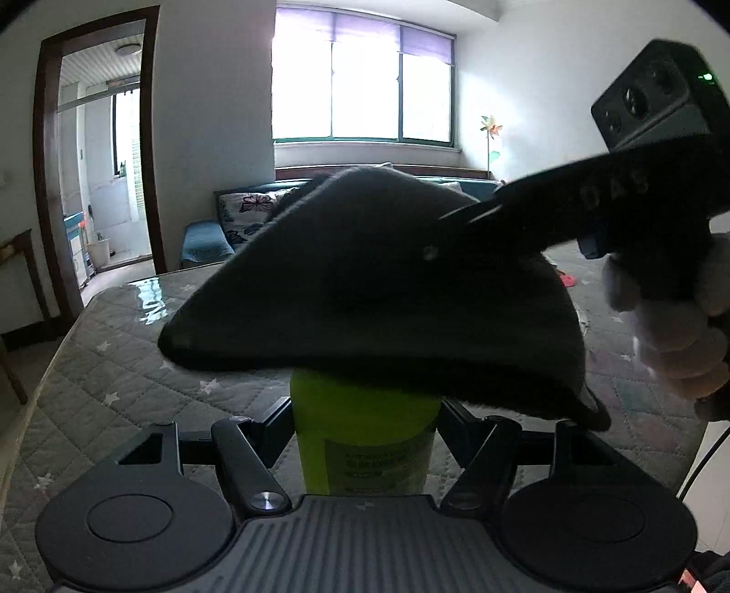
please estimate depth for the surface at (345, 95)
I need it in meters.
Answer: 2.34 m
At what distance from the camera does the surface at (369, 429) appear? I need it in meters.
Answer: 0.10 m
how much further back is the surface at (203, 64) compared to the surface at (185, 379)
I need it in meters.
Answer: 1.01 m
